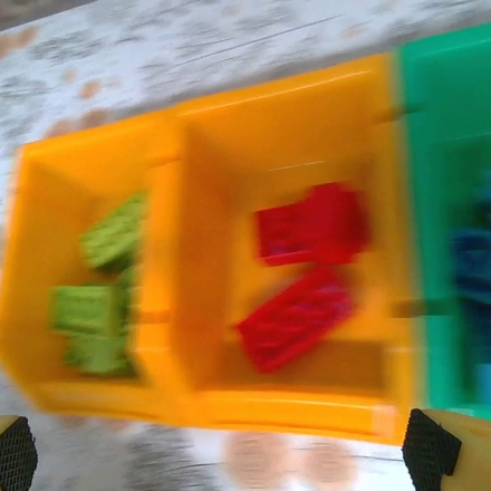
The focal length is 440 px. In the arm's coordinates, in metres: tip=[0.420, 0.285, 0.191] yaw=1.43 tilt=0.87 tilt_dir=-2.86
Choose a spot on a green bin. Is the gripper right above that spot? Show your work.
Green bin: pixel (479, 89)
Where the gripper would land: (340, 422)
Gap right in the picture ≈ 0.085 m
Gap up in the picture ≈ 0.147 m
Picture right, in the arm's axes = (cos(yaw), sin(yaw)) = (cos(1.43), sin(1.43)) = (0.140, 0.990)
Picture up, in the arm's axes = (-sin(yaw), cos(yaw)) = (-0.990, 0.140)
Move = gap right * picture right + gap up * picture up = 0.085 * (0.140, 0.990) + 0.147 * (-0.990, 0.140) = (-0.134, 0.105) m
New position = tip + move = (0.420, 0.285) + (-0.134, 0.105) = (0.286, 0.390) m
Distance to move = sqrt((-0.134)^2 + 0.105^2) = 0.170 m
Lined up (within 0.02 m)? 0.170 >= 0.02, so no
